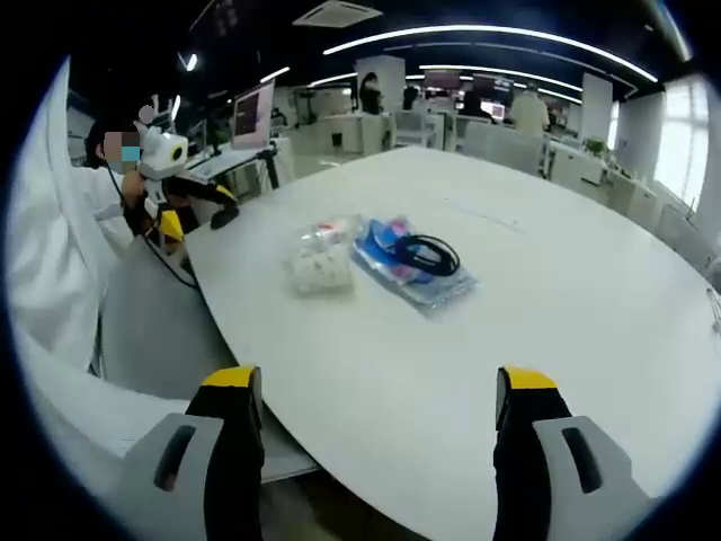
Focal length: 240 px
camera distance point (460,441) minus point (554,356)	-56 mm
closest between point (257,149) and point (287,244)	Point (287,244)
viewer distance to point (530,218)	531 mm
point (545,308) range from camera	304 mm
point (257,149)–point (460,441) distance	919 mm
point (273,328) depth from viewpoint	311 mm
